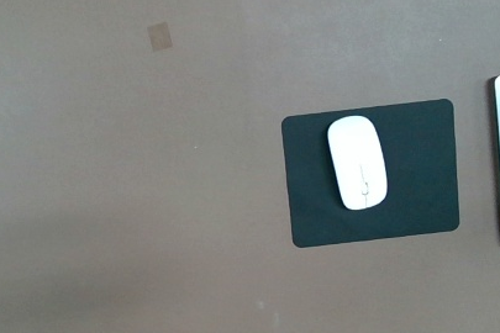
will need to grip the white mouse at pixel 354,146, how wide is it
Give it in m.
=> 0.057 metres
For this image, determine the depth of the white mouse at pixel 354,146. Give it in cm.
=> 56.1 centimetres
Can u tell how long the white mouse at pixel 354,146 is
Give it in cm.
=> 10.9 centimetres
